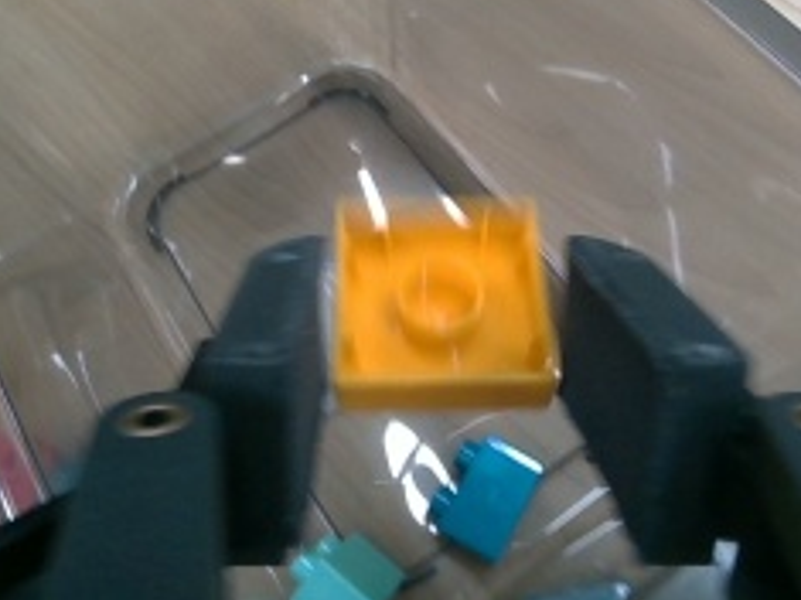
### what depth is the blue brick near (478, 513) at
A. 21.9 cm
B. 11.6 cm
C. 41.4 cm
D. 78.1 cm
A. 21.9 cm

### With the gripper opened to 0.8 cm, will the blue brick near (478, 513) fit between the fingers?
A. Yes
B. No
B. No

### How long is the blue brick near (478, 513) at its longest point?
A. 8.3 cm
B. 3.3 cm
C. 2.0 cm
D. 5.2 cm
B. 3.3 cm

